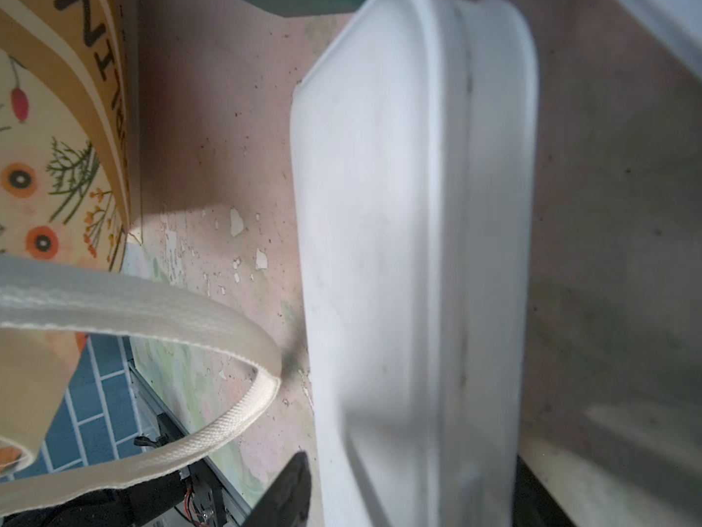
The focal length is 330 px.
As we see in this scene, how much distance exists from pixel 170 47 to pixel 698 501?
34.5 centimetres

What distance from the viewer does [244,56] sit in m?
0.187

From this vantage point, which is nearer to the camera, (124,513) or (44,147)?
(44,147)

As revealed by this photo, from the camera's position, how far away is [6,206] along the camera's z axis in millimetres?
156

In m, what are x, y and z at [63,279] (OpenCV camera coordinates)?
(-0.078, 0.004, 0.102)

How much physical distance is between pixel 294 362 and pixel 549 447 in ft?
0.480

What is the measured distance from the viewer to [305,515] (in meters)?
0.090

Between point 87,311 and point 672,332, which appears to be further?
point 87,311

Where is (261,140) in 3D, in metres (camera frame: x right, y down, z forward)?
(-0.047, -0.062, 0.190)

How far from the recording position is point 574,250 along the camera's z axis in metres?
0.080

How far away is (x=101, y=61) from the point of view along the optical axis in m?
0.210

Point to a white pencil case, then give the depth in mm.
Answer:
(379, 225), 72 mm

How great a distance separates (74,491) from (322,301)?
19.1 cm

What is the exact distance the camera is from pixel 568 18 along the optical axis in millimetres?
73

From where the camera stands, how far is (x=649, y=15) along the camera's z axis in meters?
0.062

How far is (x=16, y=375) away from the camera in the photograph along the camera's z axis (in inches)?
5.84

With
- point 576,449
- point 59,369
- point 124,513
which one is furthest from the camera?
point 124,513

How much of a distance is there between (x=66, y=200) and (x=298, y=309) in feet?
0.394
